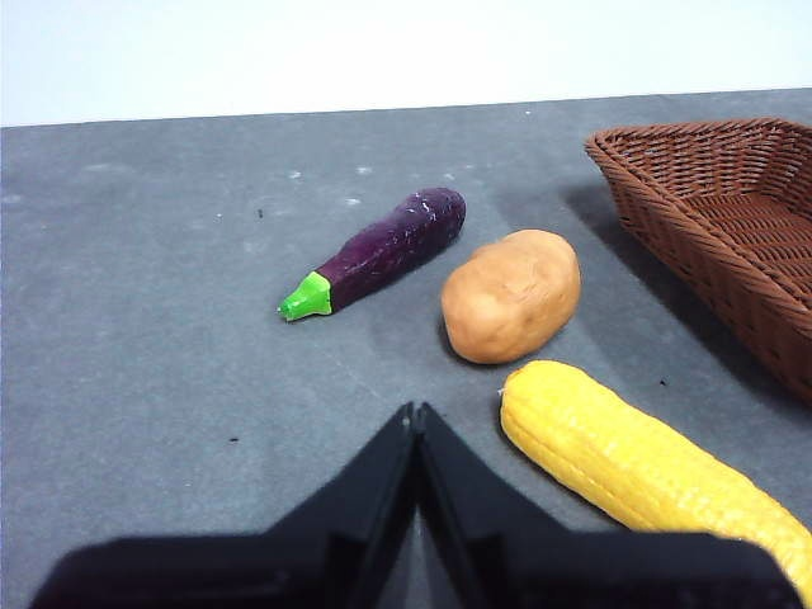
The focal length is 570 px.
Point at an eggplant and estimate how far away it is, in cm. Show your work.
Pixel: (381, 249)
Opposite edges: (355, 234), (390, 282)
Span in the image = √((390 - 355)² + (282 - 234)²) = 59 px
Real span ≈ 3.9 cm
Distance = focal length · real span / span in the image = 570 · 3.9 / 59 = 37.7 cm
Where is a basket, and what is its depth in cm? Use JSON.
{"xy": [723, 209], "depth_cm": 45.9}
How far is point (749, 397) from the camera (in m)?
0.297
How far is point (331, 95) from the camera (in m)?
0.697
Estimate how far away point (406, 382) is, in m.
0.306
